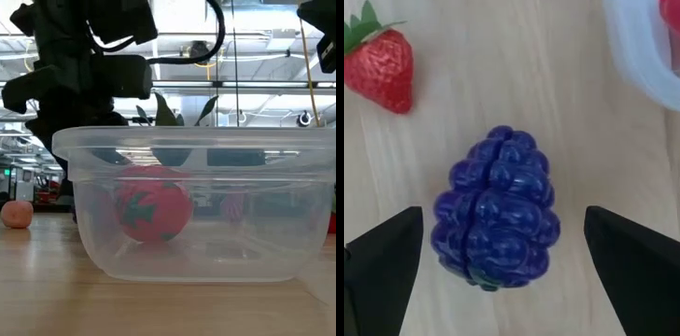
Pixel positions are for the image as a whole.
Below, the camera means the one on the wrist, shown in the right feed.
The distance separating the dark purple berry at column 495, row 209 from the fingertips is 0.6cm.
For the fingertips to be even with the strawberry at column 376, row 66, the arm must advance 3.0cm.
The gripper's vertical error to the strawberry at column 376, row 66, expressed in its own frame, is 5.1cm up.
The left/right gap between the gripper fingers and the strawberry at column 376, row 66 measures 4.9cm to the left.
